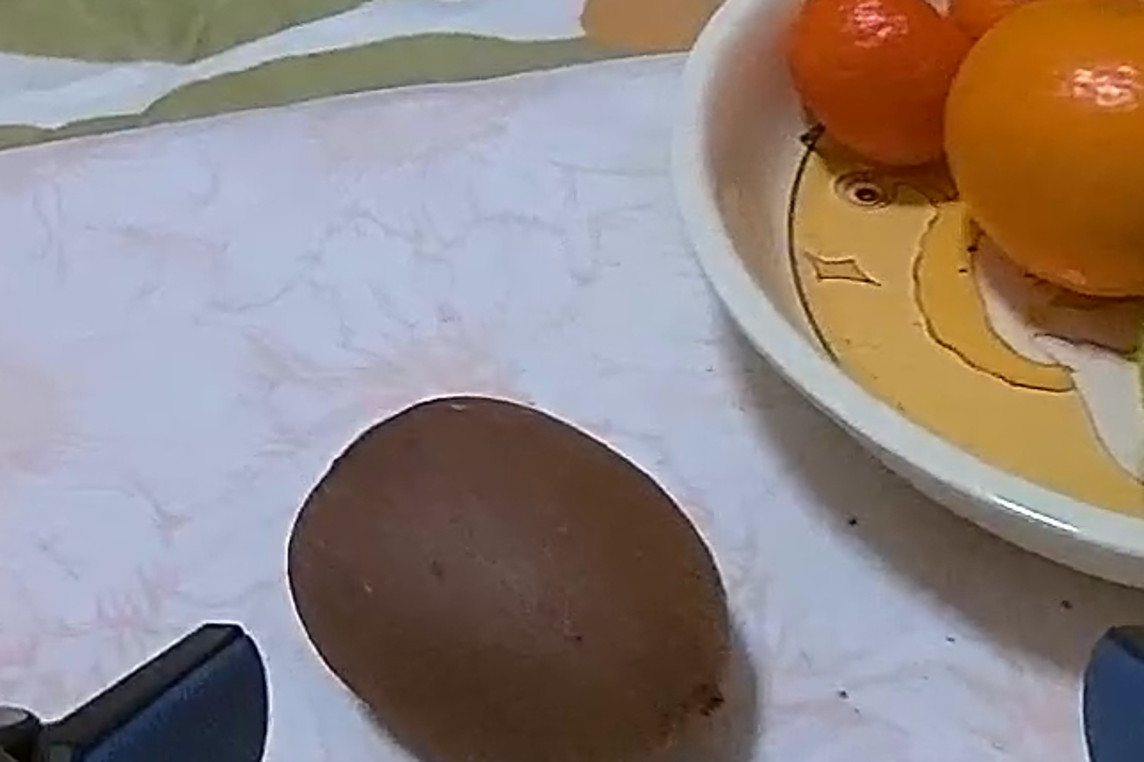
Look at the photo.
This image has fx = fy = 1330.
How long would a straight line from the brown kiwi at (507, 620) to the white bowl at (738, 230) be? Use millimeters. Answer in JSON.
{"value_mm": 79}
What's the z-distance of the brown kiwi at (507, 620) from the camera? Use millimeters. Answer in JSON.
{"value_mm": 161}
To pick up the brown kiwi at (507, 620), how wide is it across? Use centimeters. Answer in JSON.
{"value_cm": 6.7}
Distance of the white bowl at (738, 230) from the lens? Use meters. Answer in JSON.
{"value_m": 0.212}
